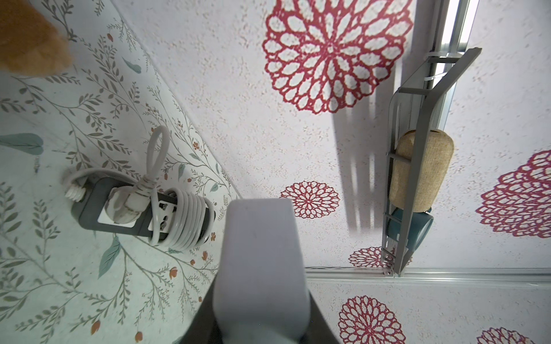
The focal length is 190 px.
In this picture, how far from the camera is the spot at x=149, y=249? Measure in inches. No need to be exact. That's 10 inches.
In this picture, how far from the camera is the spot at x=423, y=243? Measure in inches. No need to be exact. That's 24 inches.
In this picture, how far from the camera is the spot at x=105, y=110? Measure in inches. No need to be exact. That's 9 inches.
In this picture, how far from the camera is the spot at x=400, y=104? Measure in inches. No need to be exact. That's 9 inches.
In this picture, how far from the camera is the spot at x=474, y=290? Measure in inches. No need to be exact. That's 26 inches.
In this picture, how far from the camera is the spot at x=340, y=223? Measure in inches. No need to be exact. That's 24 inches.
In this photo, does the spot at x=388, y=281 lie less than 70 inches from the point the shot was taken from? Yes.
